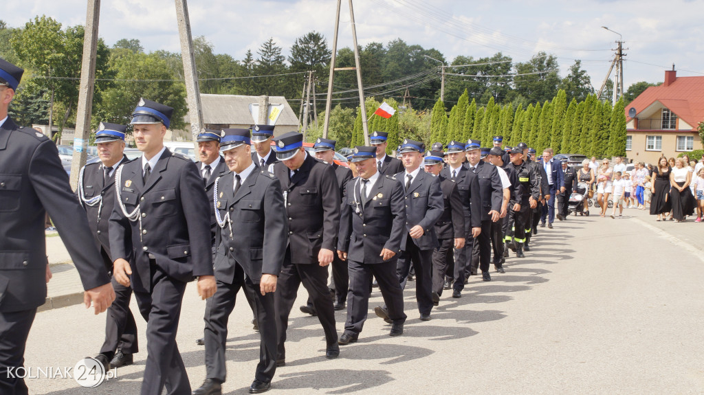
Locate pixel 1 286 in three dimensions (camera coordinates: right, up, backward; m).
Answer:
(-1.65, -0.42, -3.05)

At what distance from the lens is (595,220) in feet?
74.1

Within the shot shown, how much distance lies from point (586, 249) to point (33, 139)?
1371cm

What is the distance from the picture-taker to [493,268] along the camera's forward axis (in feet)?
41.4

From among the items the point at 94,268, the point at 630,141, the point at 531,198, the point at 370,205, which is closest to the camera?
the point at 94,268

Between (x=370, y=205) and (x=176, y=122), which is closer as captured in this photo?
(x=370, y=205)

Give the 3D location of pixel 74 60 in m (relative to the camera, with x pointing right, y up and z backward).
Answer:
(-19.43, 9.63, -45.19)

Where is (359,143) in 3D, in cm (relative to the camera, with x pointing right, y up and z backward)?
(62, 463, -5506)

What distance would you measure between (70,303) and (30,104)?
5511cm

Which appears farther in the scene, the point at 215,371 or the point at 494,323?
the point at 494,323

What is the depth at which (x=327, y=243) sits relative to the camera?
6.14m

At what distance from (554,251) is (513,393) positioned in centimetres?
1004

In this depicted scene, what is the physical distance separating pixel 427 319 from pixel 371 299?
1.63 m

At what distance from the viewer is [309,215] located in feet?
21.1

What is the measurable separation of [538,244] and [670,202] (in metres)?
8.20

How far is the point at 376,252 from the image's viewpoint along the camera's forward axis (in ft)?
22.7

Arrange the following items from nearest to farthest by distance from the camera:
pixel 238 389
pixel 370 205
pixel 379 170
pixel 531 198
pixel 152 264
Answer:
pixel 152 264 < pixel 238 389 < pixel 370 205 < pixel 379 170 < pixel 531 198

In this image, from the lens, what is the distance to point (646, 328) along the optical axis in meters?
7.32

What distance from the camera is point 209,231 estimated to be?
434cm

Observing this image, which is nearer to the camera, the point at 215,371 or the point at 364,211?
the point at 215,371

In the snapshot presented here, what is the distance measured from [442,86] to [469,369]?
5762 centimetres

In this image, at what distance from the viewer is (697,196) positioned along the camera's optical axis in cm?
2159

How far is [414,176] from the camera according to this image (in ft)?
27.2
